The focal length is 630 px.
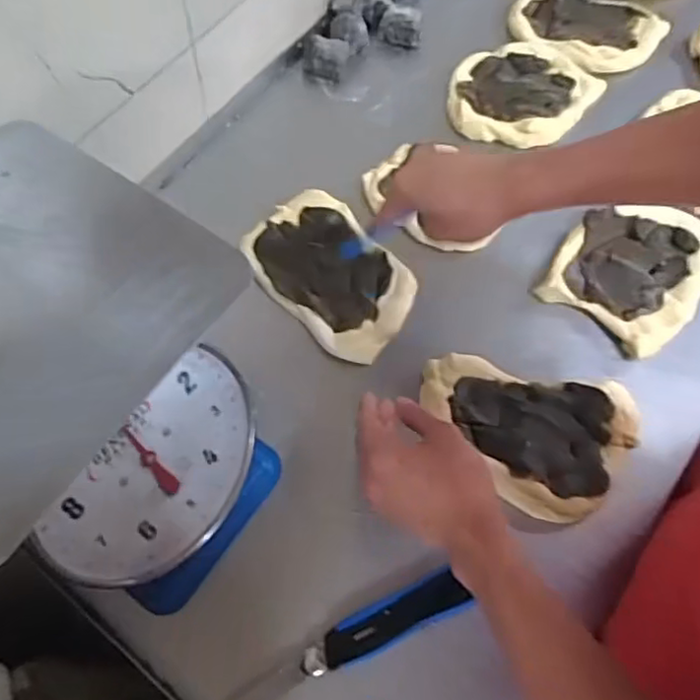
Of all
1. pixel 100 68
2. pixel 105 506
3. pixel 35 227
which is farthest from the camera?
pixel 100 68

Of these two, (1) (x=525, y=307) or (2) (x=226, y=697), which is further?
(1) (x=525, y=307)

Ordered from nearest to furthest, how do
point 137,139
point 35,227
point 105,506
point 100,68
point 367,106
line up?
point 35,227 < point 105,506 < point 100,68 < point 137,139 < point 367,106

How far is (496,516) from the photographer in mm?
446

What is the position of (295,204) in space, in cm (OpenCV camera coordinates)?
(-6.4, -16.2, 70.0)

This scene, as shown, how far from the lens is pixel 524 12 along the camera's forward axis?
85.6cm

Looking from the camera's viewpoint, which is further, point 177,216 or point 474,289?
point 474,289

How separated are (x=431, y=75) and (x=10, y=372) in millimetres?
668

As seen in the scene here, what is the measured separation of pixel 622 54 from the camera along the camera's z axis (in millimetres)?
826

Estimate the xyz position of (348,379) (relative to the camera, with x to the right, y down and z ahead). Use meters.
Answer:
(-0.005, 0.030, 0.667)

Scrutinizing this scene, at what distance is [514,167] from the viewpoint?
454 mm

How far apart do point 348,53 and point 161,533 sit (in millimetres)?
629

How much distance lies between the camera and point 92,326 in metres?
0.37

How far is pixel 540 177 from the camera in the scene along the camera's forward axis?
1.456 ft

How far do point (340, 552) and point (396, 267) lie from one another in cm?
28.8

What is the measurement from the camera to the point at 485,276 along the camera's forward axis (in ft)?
2.34

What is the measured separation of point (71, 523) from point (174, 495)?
0.292ft

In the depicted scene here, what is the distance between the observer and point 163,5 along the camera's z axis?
0.59 meters

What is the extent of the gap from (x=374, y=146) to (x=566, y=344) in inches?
12.99

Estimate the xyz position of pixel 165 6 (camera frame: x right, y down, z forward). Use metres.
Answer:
(-0.184, -0.339, 0.598)

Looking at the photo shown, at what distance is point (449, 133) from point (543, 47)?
0.550 ft

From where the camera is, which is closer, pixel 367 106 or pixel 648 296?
pixel 648 296

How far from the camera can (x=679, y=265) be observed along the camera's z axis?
0.69 meters
